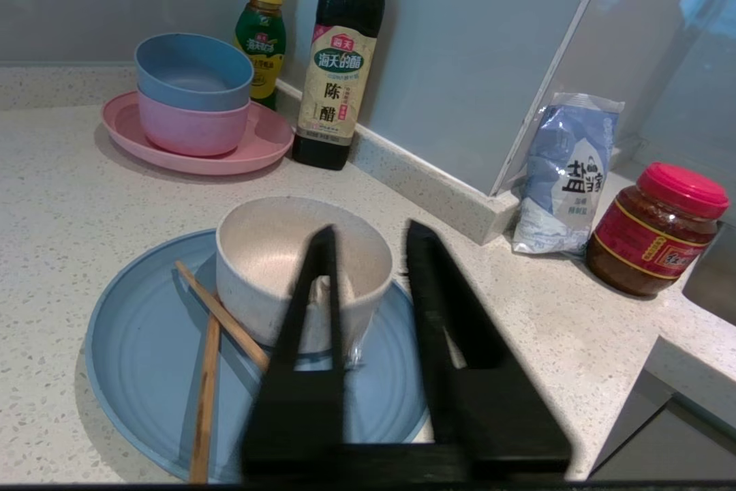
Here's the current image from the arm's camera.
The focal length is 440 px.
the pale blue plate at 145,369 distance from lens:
24 cm
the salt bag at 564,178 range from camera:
43 cm
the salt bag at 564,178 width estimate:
8 cm
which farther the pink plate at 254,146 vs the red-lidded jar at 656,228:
the pink plate
